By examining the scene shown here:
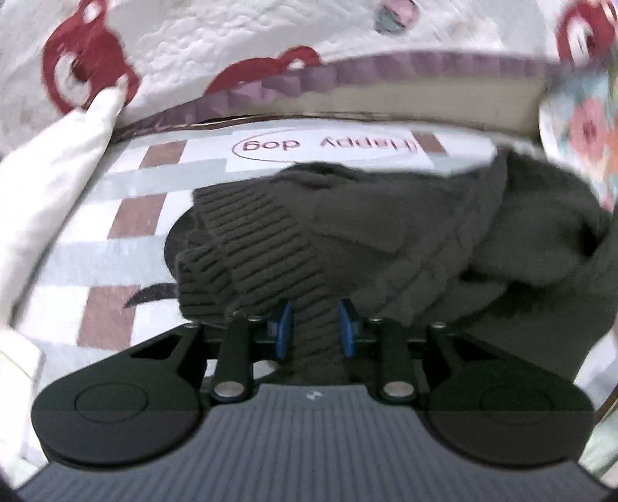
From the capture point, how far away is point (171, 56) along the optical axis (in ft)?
1.173

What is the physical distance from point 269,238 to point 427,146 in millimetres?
381

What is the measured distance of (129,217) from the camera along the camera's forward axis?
1.017ft

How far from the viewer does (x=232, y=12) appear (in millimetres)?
321

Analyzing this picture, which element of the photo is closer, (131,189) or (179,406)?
(179,406)

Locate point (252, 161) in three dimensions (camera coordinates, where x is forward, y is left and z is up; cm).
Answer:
(38.3, 8.0, 10.6)

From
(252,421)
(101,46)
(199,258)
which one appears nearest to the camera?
(252,421)

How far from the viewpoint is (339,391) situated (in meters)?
0.061

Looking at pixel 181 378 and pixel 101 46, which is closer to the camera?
pixel 181 378

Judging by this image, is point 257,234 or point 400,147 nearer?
point 257,234

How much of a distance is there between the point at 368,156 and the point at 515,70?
0.363m

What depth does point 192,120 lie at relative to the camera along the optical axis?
0.452m

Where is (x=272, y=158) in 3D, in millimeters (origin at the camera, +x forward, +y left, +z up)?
(386, 53, 110)

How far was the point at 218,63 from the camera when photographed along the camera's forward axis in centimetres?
38.0

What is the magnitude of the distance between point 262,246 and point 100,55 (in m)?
0.492

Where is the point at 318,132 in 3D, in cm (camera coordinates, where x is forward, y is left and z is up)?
(43.8, -1.3, 16.8)

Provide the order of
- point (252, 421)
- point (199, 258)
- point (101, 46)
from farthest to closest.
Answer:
point (101, 46)
point (199, 258)
point (252, 421)

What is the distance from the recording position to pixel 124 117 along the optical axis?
41.0 centimetres

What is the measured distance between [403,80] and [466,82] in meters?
0.131

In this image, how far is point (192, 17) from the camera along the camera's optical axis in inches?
12.42

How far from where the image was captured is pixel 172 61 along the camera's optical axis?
363 millimetres

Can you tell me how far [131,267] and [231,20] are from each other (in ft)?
1.213

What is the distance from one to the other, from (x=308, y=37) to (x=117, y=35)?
32.1 centimetres
